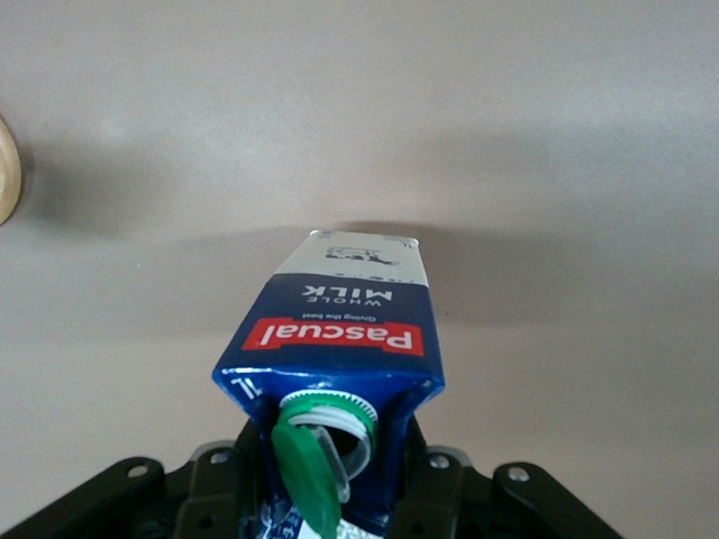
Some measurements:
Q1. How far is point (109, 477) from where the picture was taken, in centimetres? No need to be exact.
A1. Roughly 10cm.

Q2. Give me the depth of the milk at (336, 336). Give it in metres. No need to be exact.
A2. Roughly 0.14m.

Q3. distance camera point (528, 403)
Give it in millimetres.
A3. Roughly 391mm.

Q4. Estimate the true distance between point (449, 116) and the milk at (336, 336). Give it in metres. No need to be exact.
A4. Roughly 0.25m.

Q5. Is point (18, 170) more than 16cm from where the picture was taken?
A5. Yes.

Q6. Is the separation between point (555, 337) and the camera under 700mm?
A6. Yes.

